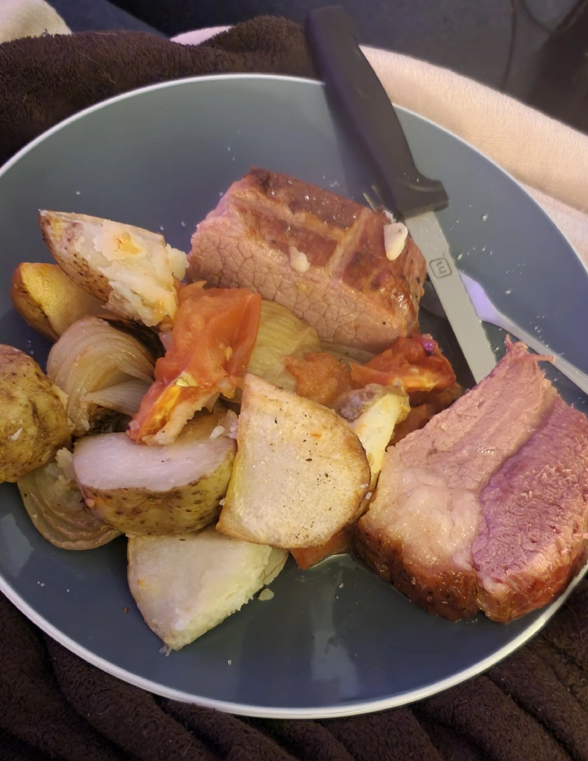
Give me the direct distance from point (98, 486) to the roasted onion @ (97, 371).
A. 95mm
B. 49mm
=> B.
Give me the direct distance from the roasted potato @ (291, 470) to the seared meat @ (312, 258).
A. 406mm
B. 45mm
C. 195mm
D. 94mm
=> D.
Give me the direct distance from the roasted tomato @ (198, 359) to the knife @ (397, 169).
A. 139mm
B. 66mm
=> A.
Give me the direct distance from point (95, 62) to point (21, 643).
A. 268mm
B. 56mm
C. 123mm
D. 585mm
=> A.
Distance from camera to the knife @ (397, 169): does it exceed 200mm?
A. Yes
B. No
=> A.
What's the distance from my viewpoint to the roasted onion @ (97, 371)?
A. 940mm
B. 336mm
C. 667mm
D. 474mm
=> B.
